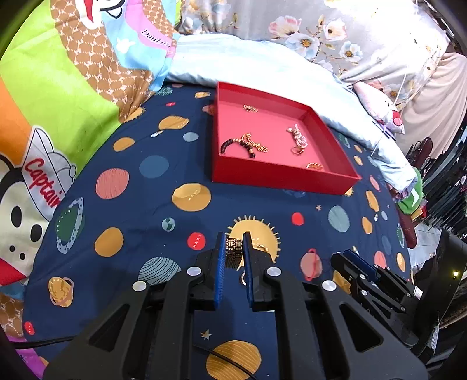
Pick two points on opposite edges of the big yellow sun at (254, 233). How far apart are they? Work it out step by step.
True span ≈ 6.3 cm
Endpoints: (233, 221), (278, 246)
Span in pixels = sqrt((278 - 233)^2 + (246 - 221)^2) = 51 px
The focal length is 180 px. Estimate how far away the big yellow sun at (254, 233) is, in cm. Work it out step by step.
Distance = focal length * true span / span in pixels = 180 * 6.3 / 51 = 22.2 cm
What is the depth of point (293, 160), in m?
0.306
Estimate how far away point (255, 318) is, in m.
0.147
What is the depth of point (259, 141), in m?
0.313
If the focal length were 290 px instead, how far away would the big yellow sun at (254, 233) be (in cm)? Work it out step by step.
Distance = focal length * true span / span in pixels = 290 * 6.3 / 51 = 35.8 cm
